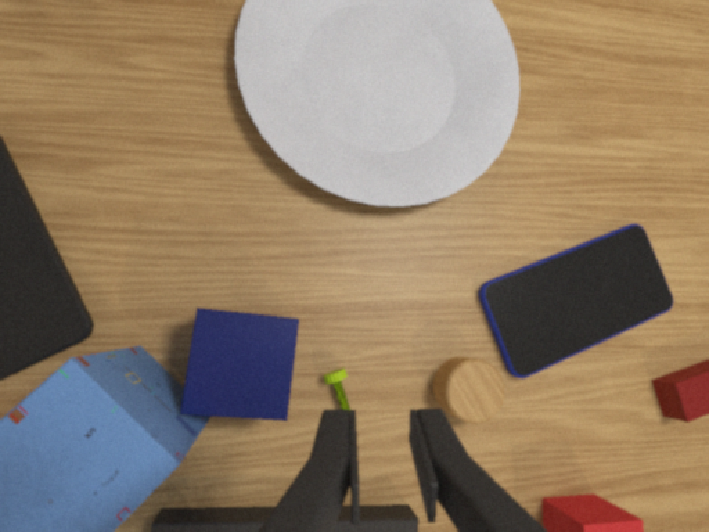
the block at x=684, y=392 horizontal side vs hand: right
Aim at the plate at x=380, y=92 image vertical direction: up
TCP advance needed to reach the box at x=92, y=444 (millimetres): 45
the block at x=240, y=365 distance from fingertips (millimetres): 120
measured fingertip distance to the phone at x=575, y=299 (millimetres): 243
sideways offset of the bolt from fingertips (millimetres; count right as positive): -14
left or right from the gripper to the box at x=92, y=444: left
